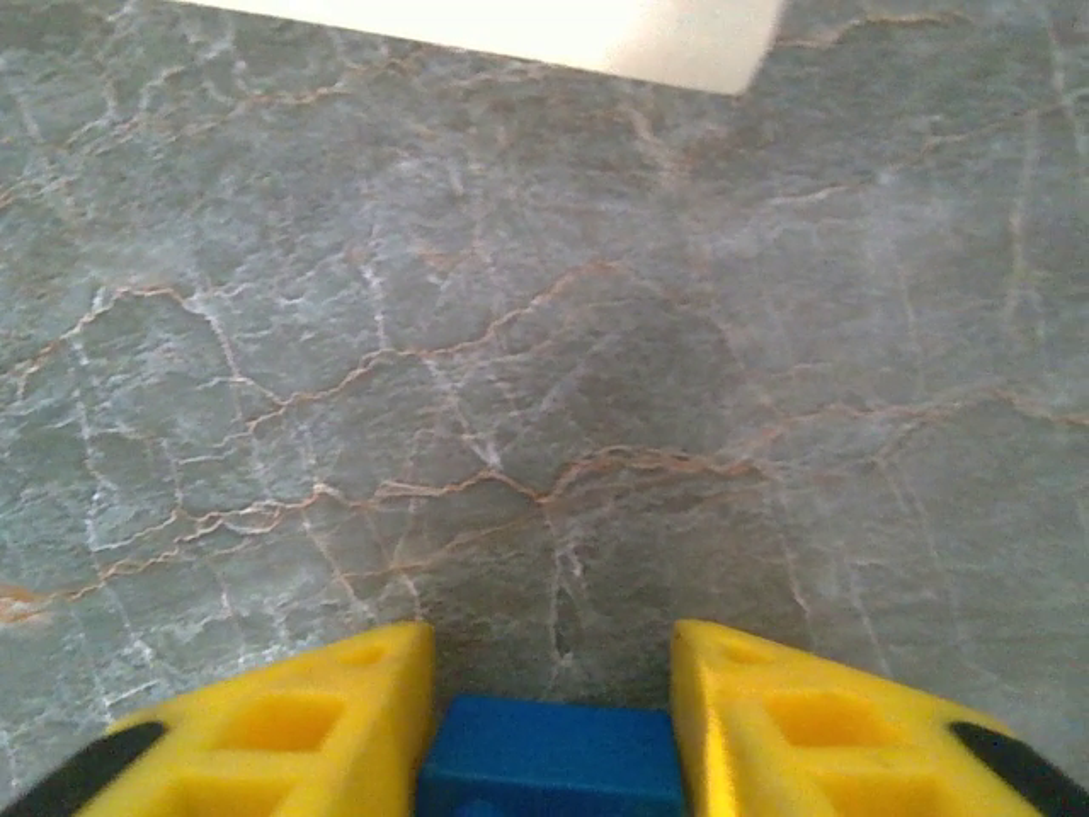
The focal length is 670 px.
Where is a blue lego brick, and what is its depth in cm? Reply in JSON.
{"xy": [504, 758], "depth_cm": 8.2}
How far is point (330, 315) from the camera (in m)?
0.096
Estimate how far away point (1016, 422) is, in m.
0.088
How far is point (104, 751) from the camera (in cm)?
5.9
